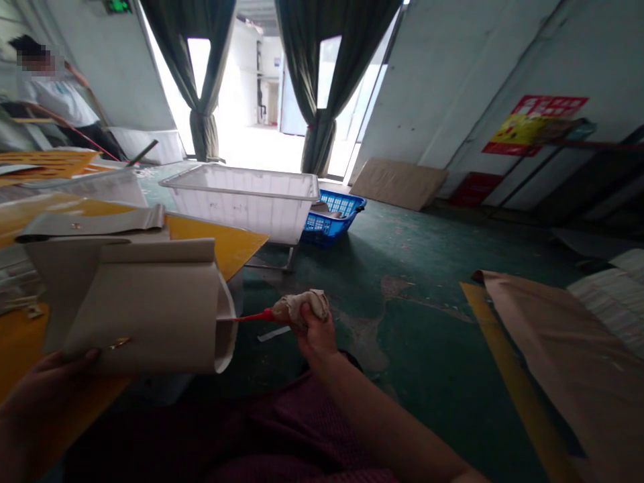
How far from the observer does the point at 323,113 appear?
2931mm

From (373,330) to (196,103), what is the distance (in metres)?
4.513

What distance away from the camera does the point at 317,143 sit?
323.7 centimetres

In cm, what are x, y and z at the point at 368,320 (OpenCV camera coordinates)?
(23.9, 56.5, 119.5)

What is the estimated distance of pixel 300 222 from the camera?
104.3 centimetres

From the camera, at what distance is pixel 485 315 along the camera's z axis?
149.0 cm

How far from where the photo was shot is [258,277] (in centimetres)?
132.4

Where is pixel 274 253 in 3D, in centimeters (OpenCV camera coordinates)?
(-35.9, 12.3, 155.1)

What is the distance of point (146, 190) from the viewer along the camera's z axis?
2378mm

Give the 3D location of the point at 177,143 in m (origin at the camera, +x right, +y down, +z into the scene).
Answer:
(-2.816, -2.557, 3.834)

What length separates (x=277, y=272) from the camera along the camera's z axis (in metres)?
1.420

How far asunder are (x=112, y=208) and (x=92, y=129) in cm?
319.9

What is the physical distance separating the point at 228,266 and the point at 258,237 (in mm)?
191

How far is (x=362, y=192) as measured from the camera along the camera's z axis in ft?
10.901

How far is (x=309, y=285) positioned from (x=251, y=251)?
82.4 cm

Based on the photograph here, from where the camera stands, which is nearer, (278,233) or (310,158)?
(278,233)

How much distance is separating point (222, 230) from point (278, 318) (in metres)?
0.483

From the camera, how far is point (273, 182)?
132.5 centimetres

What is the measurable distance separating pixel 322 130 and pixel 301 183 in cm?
239.7
